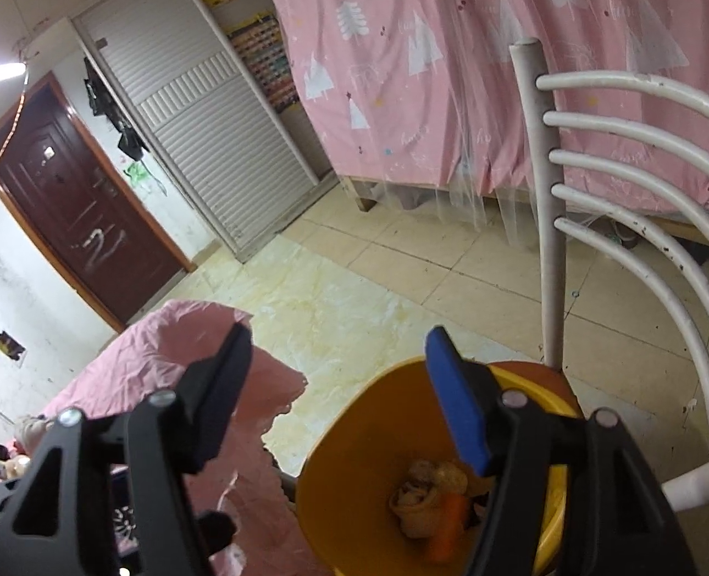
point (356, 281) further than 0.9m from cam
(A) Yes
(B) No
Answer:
A
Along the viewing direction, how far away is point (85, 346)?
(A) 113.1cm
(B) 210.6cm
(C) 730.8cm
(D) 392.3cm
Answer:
B
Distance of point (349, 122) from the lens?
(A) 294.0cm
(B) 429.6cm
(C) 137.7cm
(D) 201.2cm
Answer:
C
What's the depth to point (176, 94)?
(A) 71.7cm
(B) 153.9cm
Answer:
B
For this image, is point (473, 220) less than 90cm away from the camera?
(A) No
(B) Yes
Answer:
A
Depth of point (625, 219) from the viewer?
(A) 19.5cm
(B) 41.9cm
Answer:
A
